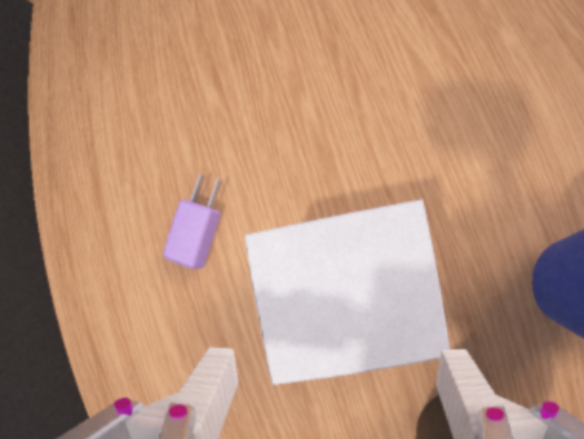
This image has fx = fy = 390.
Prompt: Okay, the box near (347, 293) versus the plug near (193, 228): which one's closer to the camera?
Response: box

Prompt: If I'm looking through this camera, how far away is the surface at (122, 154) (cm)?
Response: 27.1

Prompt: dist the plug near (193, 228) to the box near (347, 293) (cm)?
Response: 11.8

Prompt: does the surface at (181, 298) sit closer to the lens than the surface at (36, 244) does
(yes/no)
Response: yes

